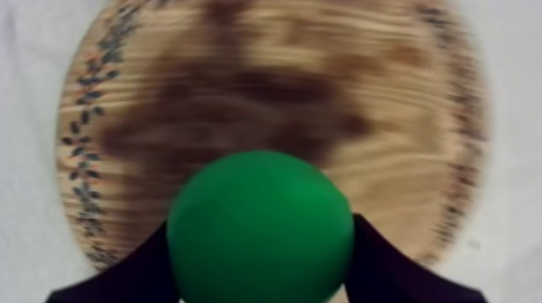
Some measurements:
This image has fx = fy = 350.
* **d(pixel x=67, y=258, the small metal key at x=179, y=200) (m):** small metal key not visible
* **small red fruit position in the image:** small red fruit not visible
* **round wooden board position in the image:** x=262, y=96
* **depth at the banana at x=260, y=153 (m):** not in the image
